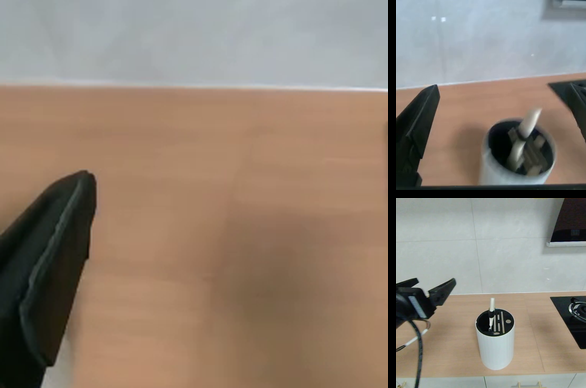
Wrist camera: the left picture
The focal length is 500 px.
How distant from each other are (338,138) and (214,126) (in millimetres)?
166

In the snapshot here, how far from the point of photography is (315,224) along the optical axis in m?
0.551

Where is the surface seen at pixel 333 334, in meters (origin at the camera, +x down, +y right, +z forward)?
(0.138, 0.136, 0.475)

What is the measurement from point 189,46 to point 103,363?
43.6 centimetres

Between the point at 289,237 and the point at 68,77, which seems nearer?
the point at 289,237

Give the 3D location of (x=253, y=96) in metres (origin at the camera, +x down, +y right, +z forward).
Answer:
(-0.136, 0.085, 0.692)

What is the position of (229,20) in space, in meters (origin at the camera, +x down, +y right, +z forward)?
(-0.230, 0.048, 0.663)

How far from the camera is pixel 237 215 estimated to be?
0.582 metres

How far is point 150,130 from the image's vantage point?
697 mm

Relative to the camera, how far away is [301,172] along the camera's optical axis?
60.0 cm

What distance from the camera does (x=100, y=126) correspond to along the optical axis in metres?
0.723

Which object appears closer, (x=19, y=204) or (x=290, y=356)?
(x=290, y=356)

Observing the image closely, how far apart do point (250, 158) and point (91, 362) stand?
299mm

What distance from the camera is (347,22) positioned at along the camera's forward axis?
0.623 metres

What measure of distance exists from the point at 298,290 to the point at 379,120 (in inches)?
10.32

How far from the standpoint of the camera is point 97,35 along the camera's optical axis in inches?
29.15

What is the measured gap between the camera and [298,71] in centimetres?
69.8

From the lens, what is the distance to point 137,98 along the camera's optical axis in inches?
29.17

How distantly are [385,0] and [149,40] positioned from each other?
32.3 centimetres

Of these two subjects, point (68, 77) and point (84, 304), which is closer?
point (84, 304)

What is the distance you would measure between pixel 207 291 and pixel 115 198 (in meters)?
0.180
